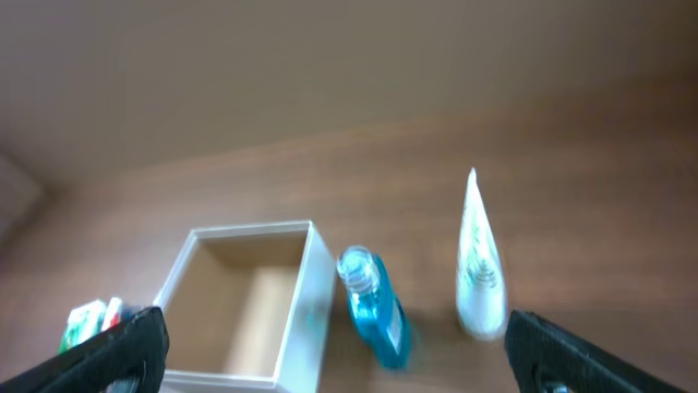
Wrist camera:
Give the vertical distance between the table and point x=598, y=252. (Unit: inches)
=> 0.0 in.
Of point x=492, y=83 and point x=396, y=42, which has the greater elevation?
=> Point x=396, y=42.
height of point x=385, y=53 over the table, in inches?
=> 5.5 in.
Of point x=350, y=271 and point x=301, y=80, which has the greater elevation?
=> Point x=350, y=271.
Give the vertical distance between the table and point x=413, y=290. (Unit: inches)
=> 0.0 in.
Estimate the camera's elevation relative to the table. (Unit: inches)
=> 16.6 in.
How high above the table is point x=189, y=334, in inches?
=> 1.1 in.
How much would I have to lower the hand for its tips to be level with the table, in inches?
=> 13.1 in.
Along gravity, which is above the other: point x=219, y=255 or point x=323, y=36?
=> Point x=323, y=36.
